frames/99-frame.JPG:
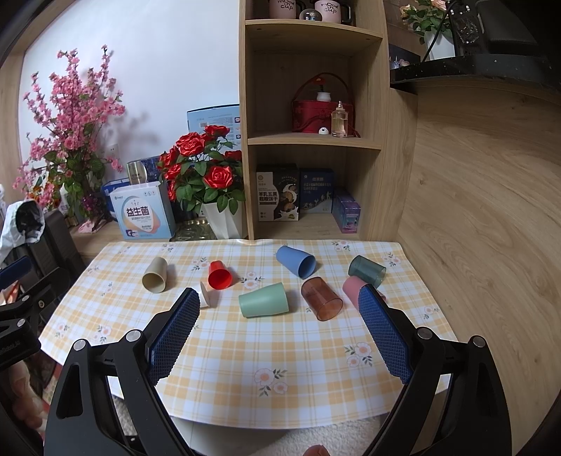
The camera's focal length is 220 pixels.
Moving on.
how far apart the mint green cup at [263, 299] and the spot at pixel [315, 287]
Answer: 4.8 inches.
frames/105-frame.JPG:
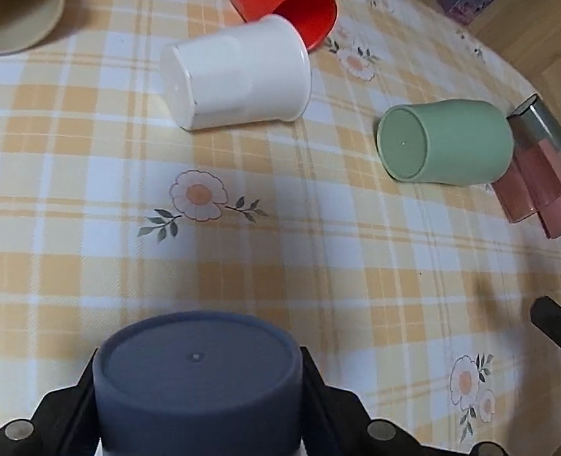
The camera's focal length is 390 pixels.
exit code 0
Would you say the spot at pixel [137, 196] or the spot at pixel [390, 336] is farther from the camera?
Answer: The spot at pixel [390, 336].
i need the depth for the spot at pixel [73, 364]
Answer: 5.7 inches.
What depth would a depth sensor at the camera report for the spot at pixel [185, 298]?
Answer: 7.1 inches.
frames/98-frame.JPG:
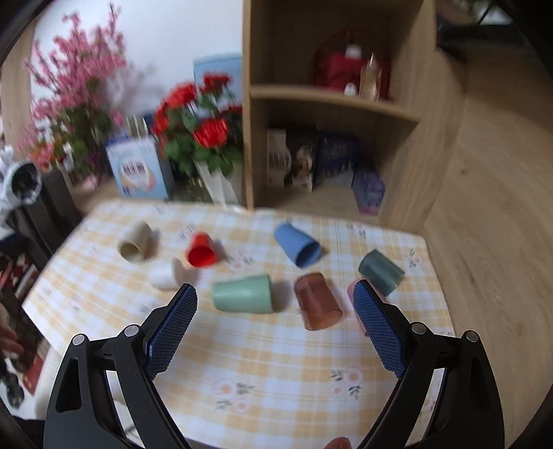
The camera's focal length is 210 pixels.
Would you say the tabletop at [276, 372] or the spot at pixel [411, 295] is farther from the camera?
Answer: The spot at pixel [411, 295].
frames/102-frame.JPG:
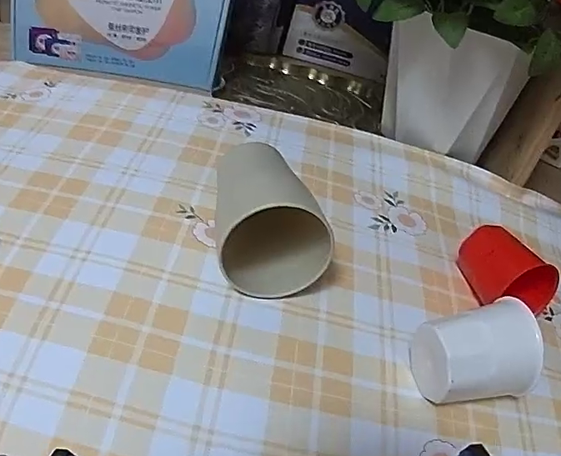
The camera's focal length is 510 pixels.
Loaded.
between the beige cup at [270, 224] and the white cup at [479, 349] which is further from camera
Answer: The beige cup.
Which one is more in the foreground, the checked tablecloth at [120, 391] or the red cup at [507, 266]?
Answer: The checked tablecloth.
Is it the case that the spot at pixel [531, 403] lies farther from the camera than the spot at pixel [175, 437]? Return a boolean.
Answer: True
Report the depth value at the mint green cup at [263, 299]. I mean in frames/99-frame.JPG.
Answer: 18.1 inches.
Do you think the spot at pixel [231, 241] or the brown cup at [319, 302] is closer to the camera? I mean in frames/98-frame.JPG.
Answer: The brown cup at [319, 302].
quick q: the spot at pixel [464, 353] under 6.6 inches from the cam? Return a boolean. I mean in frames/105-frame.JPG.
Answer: False
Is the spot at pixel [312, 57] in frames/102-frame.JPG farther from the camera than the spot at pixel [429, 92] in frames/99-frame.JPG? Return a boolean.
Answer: True
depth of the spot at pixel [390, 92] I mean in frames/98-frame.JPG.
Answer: 19.9 inches.
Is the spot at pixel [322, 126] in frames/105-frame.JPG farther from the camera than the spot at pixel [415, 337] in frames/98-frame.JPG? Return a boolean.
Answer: True
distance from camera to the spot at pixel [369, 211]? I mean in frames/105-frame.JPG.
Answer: 10.2 inches.
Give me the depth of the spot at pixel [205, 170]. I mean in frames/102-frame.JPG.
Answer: 16.8 inches.
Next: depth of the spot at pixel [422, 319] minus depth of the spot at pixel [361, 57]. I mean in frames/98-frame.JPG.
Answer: -4.0 inches.
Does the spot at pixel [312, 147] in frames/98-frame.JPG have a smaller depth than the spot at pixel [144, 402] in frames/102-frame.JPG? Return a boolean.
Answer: False
